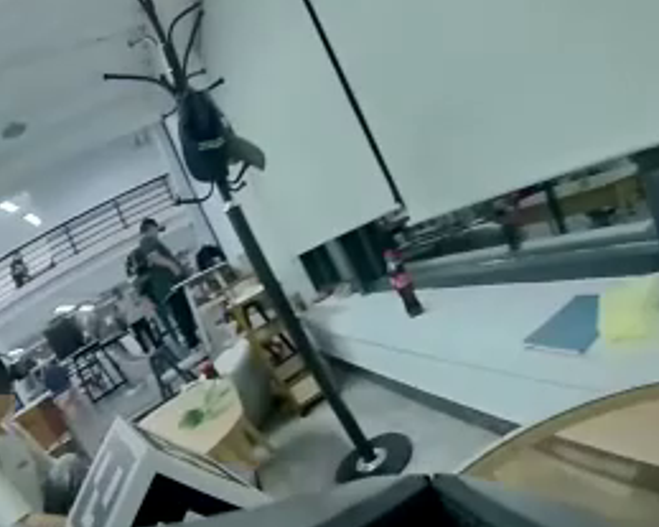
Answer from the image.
closest to cam between pixel (x=471, y=34) and pixel (x=400, y=464)? Answer: Pixel (x=471, y=34).
Camera distance of pixel (x=423, y=202)? Answer: 46.5 in.
Please verify whether the lens is less than 140 in from pixel (x=339, y=431). Answer yes or no. Answer: Yes.
